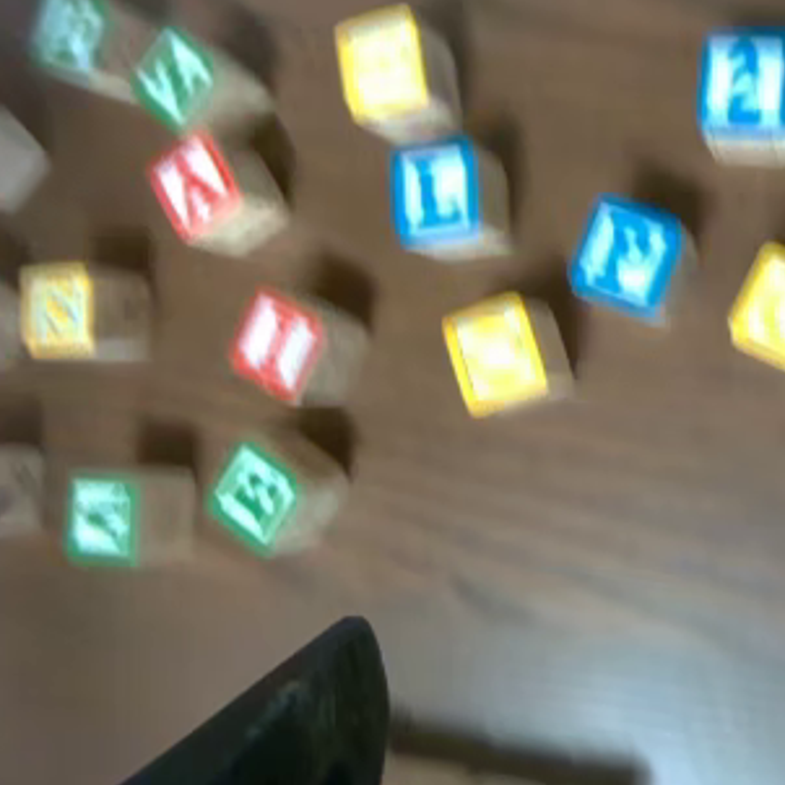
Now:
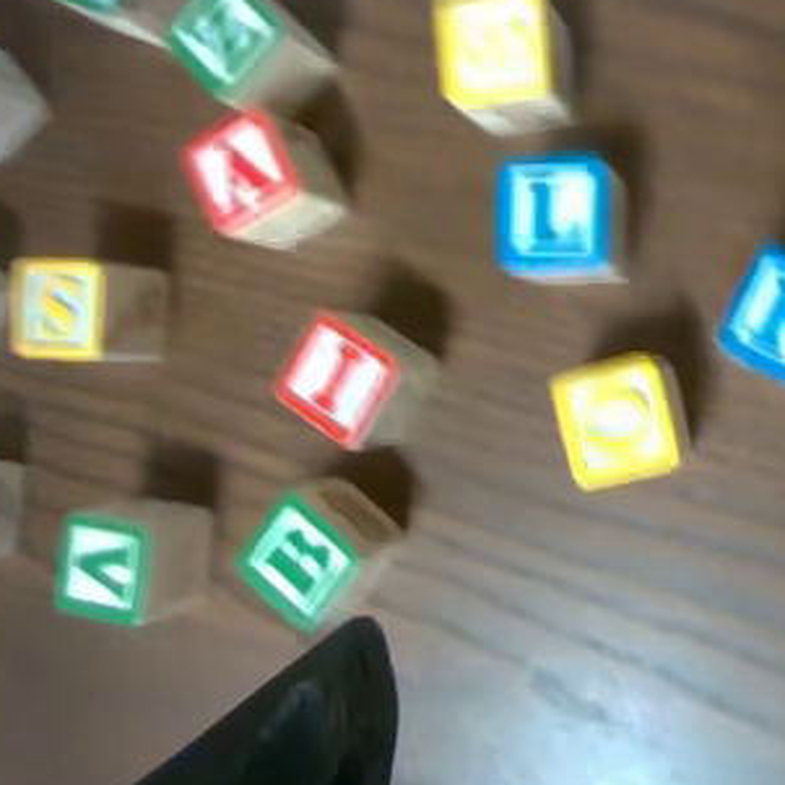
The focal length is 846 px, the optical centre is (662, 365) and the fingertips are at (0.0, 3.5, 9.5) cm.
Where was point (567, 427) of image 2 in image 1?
[459, 363]
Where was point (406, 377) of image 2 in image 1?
[336, 343]
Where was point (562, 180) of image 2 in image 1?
[441, 163]
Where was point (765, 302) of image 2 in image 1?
[602, 245]
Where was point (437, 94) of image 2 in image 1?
[348, 112]
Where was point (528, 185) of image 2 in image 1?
[415, 171]
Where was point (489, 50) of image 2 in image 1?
[379, 67]
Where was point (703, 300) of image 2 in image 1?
[572, 259]
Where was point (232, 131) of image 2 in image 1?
[186, 154]
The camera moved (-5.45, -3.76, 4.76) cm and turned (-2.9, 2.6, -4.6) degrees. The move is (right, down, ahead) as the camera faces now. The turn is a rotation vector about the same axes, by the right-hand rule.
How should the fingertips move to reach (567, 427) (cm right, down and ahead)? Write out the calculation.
Same point in image 1: (459, 363)
Lens distortion: small
Corrected for the turn = (459, 363) rotated by (2.9, -2.6, 4.6) degrees = (420, 302)
Shift in x = 420 - 567 = -147 px
Pixels from centre = 420 - 662 = -242 px
Depth = (focal length * move right - pixels from centre * move ahead) / shift = (846 * (-5.45) - (-242) * 4.76) / (-147) = (-4610.7 - (-1151.92)) / (-147) = -3458.78 / (-147) = 23.5 cm
Right of the camera = (x - centre x) * depth / focal length = (567 - 662) * 23.5 / 846 = -2.6 cm
Down from the camera = (y - centre y) * depth / focal length = (427 - 365) * 23.5 / 846 = 1.7 cm
From the fingertips = (right, down, depth) - fingertips = (-2.6, 1.7, 23.5) - (0.0, 3.5, 9.5) = (-2.6, -1.8, 14.0) cm
Would closing now pinch that exact spot? no
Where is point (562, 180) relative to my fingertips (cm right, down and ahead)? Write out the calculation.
Same point in image 1: (441, 163)
Lens distortion: small
Corrected for the turn = (441, 163) rotated by (2.9, -2.6, 4.6) degrees = (415, 95)
Shift in x = 415 - 562 = -147 px
Pixels from centre = 415 - 662 = -247 px
Depth = (focal length * move right - pixels from centre * move ahead) / shift = (846 * (-5.45) - (-247) * 4.76) / (-147) = (-4610.7 - (-1175.72)) / (-147) = -3434.98 / (-147) = 23.4 cm
Right of the camera = (x - centre x) * depth / focal length = (562 - 662) * 23.4 / 846 = -2.8 cm
Down from the camera = (y - centre y) * depth / focal length = (180 - 365) * 23.4 / 846 = -5.1 cm
From the fingertips = (right, down, depth) - fingertips = (-2.8, -5.1, 23.4) - (0.0, 3.5, 9.5) = (-2.8, -8.6, 13.9) cm
Would closing now pinch that exact spot? no
